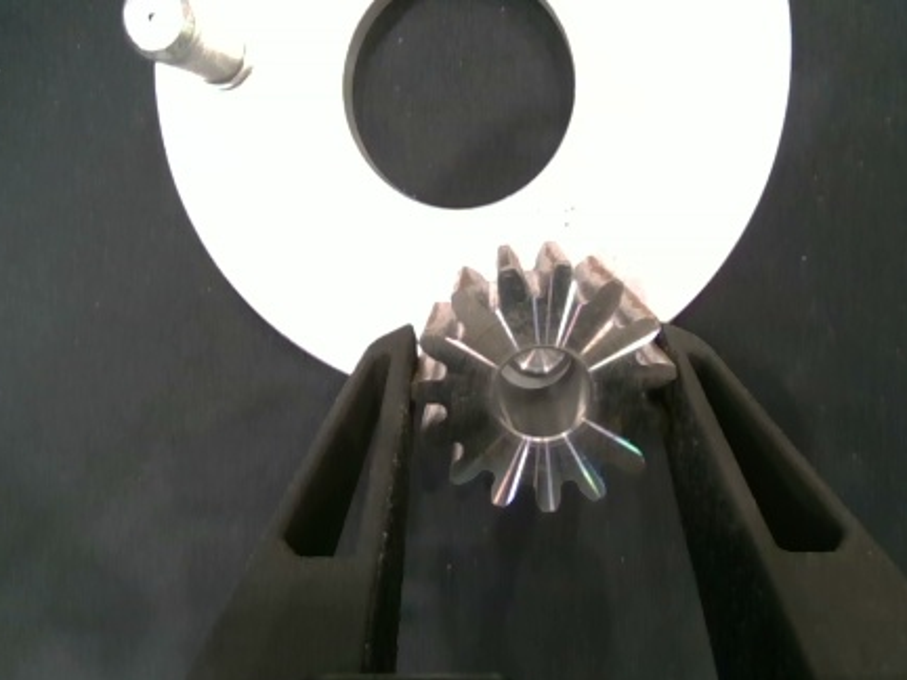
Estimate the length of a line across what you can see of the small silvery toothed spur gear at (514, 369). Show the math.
True span ~ 3.5 cm
Endpoints: (422, 336), (625, 410)
Span in pixels = sqrt((625 - 422)**2 + (410 - 336)**2) = 216 px
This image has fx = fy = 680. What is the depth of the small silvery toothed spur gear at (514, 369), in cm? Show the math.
Depth = focal length * true span / span in pixels = 680 * 3.5 / 216 = 11.0 cm
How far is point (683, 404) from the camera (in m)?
0.103
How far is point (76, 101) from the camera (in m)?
0.166
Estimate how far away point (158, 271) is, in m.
0.173
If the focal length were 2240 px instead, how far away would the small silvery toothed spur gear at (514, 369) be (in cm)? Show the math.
Depth = focal length * true span / span in pixels = 2240 * 3.5 / 216 = 36.3 cm
